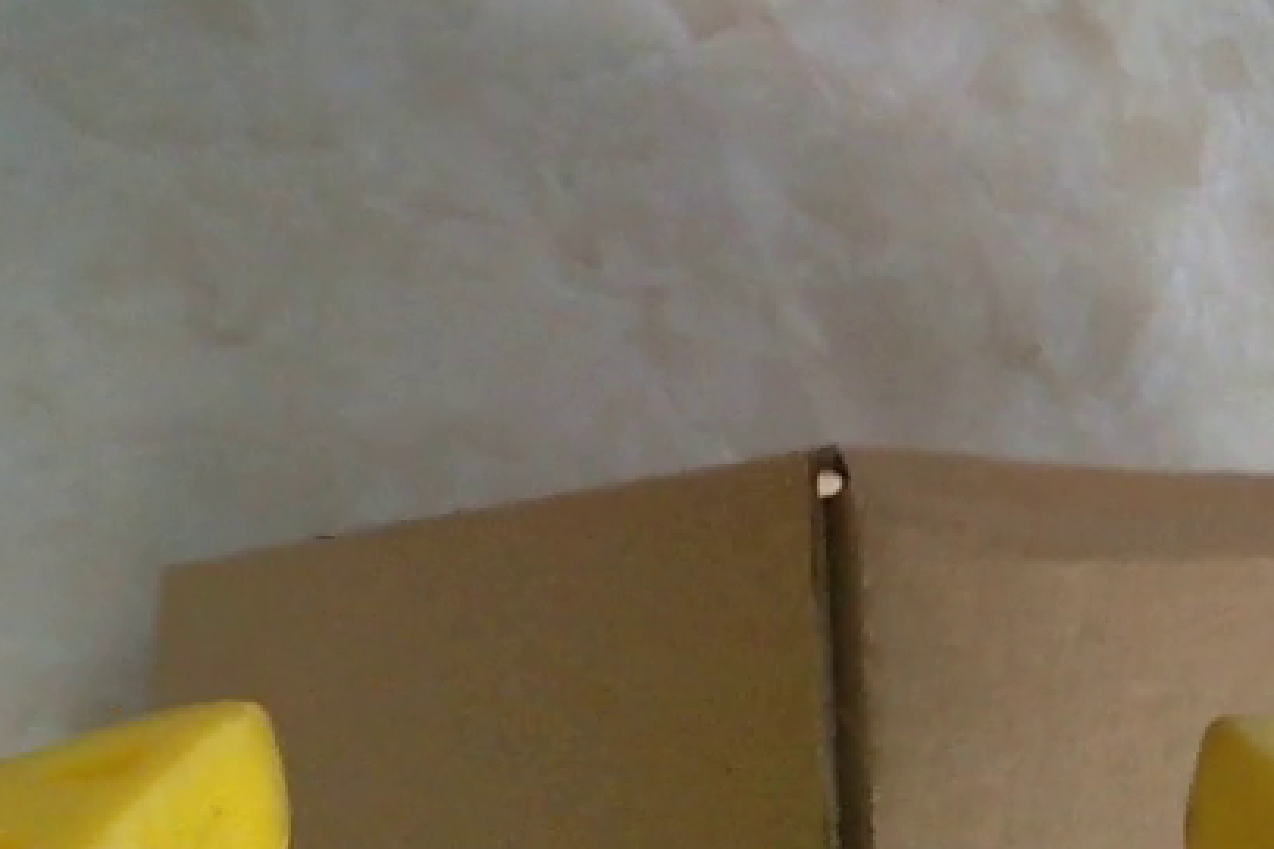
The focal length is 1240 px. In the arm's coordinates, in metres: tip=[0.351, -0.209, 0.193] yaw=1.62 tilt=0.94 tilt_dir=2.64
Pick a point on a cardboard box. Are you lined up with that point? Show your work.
Cardboard box: at (787, 759)
Spot straight below the gripper: (400, 748)
Offset right in the picture ≈ 0.010 m
Offset up in the picture ≈ 0.001 m
Picture right, in the arm's axes = (cos(yaw), sin(yaw)) = (cos(1.62), sin(1.62)) = (-0.049, 0.999)
Picture up, in the arm's axes = (-sin(yaw), cos(yaw)) = (-0.999, -0.049)
Move = offset right × picture right + offset up × picture up = 0.010 × (-0.049, 0.999) + 0.001 × (-0.999, -0.049) = (-0.001, 0.010) m
Goal = tip + move = (0.351, -0.209) + (-0.001, 0.010) = (0.350, -0.199) m
Length of the move = √((-0.001)² + 0.010²) = 0.010 m
Lined up (within 0.02 m)? 0.010 < 0.02, so yes
